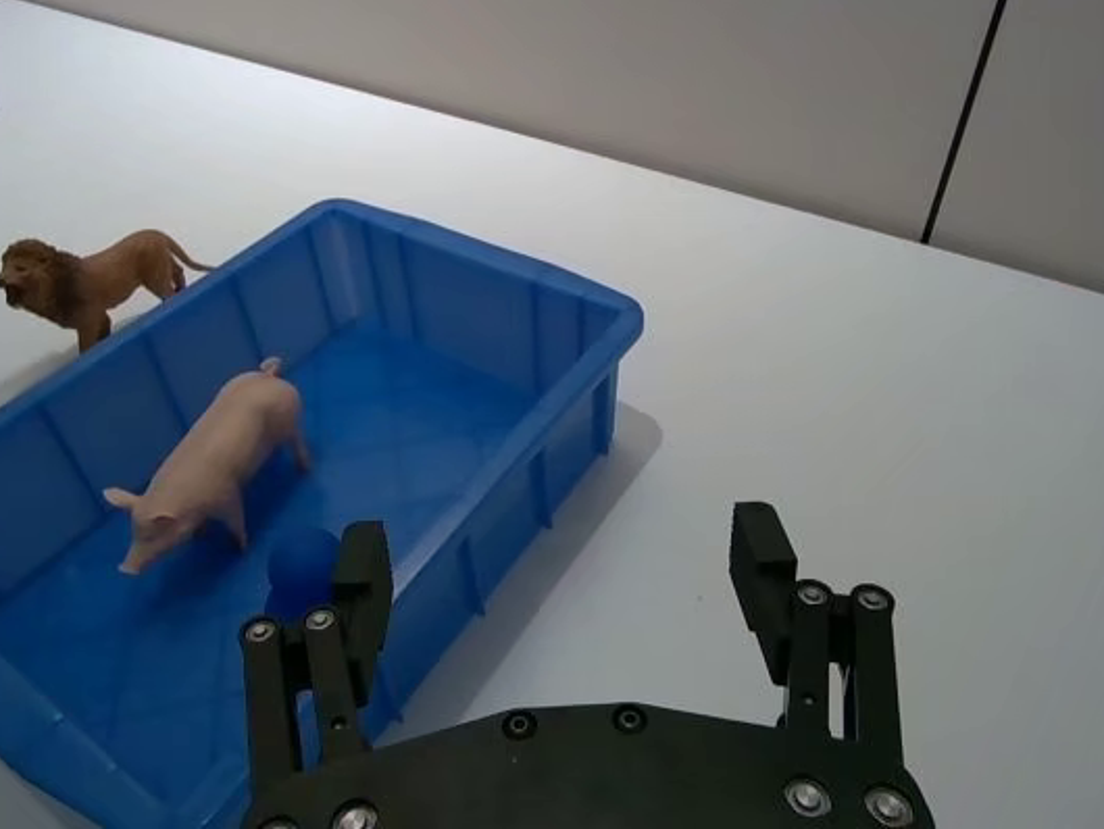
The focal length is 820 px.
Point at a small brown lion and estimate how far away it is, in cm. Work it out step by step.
Pixel: (80, 280)
Opposite edges: (26, 311), (157, 229)
Apparent size = sqrt((157 - 26)^2 + (311 - 229)^2) = 155 px
Real size: about 7.4 cm
Depth = focal length * real size / apparent size = 820 * 7.4 / 155 = 39.1 cm
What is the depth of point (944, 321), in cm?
42.9
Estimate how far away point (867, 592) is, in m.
0.15
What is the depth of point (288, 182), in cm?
56.5
